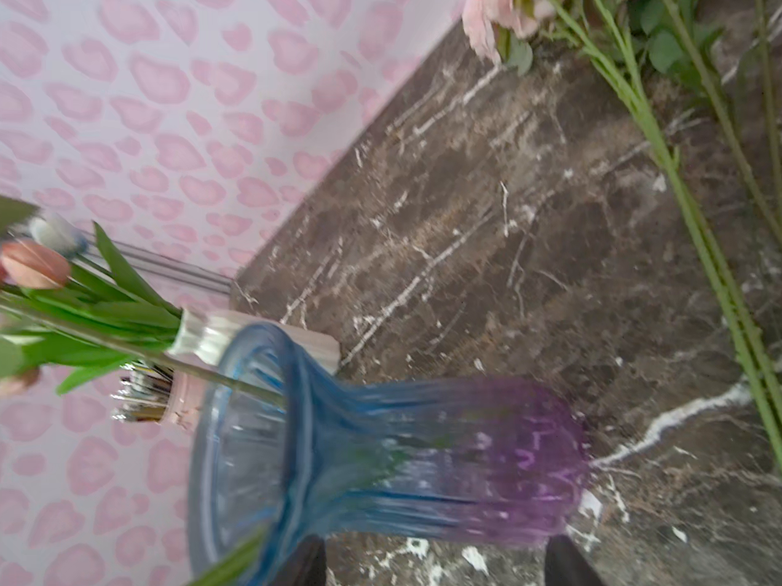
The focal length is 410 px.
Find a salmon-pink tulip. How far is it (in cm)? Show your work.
Position in the image: (39, 268)
Edges: (30, 288), (38, 243)
Span in pixels = sqrt((38 - 30)^2 + (288 - 243)^2) = 46 px
Actual span: about 3.2 cm
Depth = focal length * actual span / span in pixels = 410 * 3.2 / 46 = 28.5 cm
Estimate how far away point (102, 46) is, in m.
0.527
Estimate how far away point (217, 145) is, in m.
0.667
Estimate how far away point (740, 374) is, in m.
0.234
